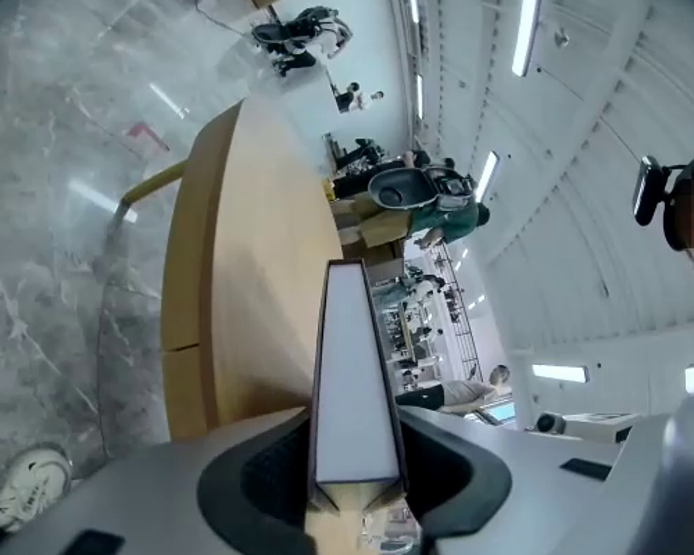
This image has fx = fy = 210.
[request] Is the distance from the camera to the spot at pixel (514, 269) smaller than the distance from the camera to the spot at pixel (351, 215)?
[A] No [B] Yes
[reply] A
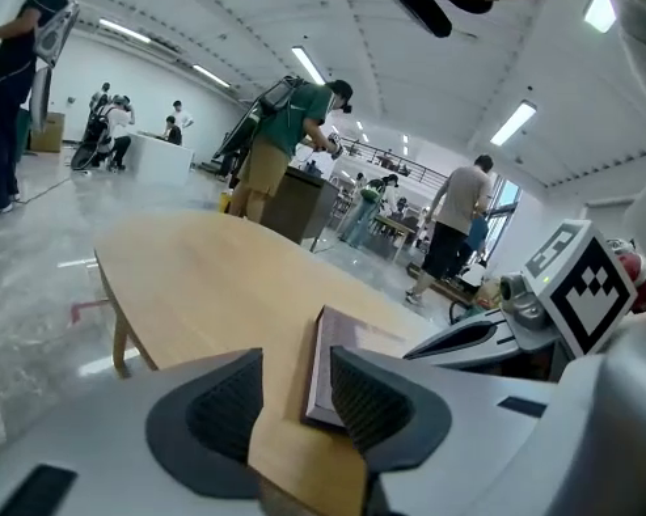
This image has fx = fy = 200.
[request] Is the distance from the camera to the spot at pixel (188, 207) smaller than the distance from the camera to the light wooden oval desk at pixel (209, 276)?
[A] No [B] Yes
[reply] A
